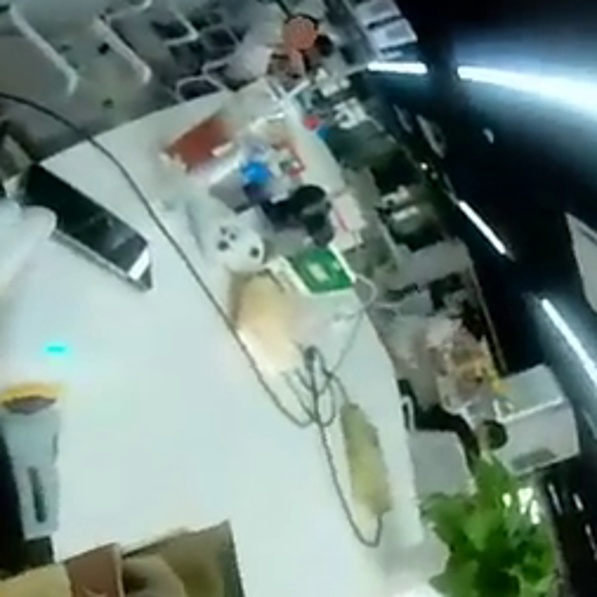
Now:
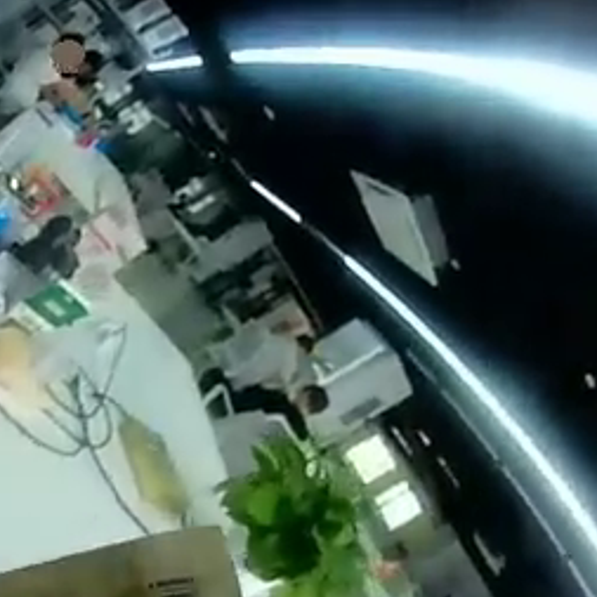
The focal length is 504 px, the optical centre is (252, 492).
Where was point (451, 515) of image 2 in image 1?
[578, 588]
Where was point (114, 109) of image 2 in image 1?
[330, 101]
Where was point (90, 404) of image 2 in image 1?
[320, 380]
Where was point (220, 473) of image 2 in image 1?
[411, 484]
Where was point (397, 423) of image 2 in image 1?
[555, 480]
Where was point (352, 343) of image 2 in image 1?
[535, 388]
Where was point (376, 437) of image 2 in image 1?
[534, 489]
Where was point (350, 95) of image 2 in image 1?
[574, 136]
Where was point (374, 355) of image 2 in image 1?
[553, 405]
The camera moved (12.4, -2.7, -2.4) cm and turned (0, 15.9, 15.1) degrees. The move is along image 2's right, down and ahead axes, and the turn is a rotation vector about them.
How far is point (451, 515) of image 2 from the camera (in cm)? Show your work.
Match in image 1: (578, 588)
Lens distortion: too large to triangulate
Depth by eye ≈ 554.0 cm
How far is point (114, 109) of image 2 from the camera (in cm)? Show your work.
Match in image 1: (330, 101)
Lens distortion: too large to triangulate
Depth by eye ≈ 457.1 cm
